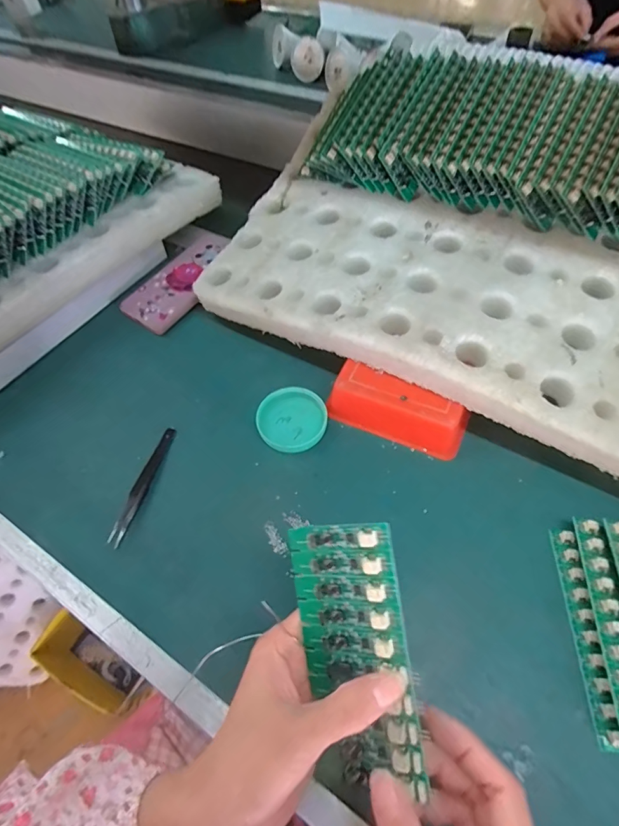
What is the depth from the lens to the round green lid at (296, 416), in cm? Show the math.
Edges: (254, 420), (328, 420)
True size parallel to the image plane ≈ 7.0 cm
Size in pixels = 328 − 254 = 74 px
Focal length ≈ 420 px
Distance from the camera = focal length × true size ÷ size in pixels = 420 × 7.0 ÷ 74 = 39.7 cm
